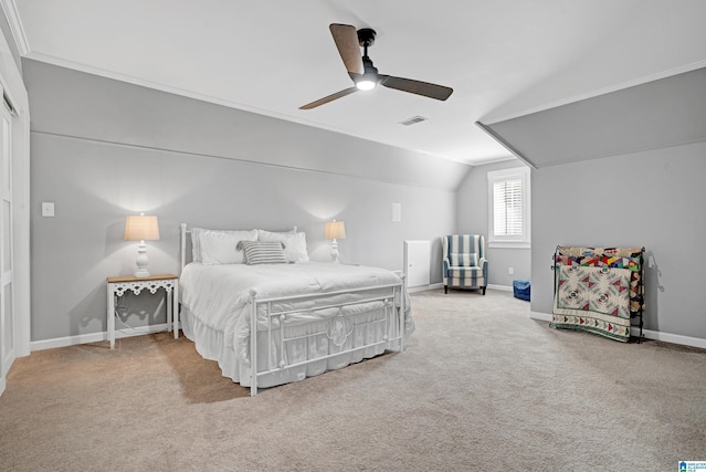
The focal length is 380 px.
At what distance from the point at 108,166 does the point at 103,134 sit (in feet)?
1.04

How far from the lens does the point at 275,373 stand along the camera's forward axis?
2743 millimetres

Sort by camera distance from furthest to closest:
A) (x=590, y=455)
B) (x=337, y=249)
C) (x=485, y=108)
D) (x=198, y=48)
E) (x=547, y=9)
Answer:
1. (x=337, y=249)
2. (x=485, y=108)
3. (x=198, y=48)
4. (x=547, y=9)
5. (x=590, y=455)

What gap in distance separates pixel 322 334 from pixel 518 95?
3.10 metres

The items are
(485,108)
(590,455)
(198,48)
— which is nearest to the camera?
(590,455)

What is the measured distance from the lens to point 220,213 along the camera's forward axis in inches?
181

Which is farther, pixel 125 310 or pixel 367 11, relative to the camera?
pixel 125 310

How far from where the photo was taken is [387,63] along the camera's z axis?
3261 mm

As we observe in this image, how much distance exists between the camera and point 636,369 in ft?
10.2

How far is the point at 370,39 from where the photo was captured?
2.78 meters

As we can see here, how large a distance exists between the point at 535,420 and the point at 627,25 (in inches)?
106

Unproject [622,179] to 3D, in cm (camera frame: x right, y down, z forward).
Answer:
(303, -63, 425)

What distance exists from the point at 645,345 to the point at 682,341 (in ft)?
1.26

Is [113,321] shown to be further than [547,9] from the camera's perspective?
Yes

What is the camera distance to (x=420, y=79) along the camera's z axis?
3.58 metres

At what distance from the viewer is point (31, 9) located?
2518 mm

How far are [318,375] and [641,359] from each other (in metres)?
2.86

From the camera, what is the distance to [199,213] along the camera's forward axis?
4459 millimetres

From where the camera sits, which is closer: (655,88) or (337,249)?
(655,88)

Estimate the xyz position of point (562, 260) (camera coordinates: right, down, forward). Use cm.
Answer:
(253, 29, 456)

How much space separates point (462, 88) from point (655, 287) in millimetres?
2925

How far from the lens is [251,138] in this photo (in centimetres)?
462

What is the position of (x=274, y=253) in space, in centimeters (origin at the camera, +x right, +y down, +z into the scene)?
(-88, 20, 427)
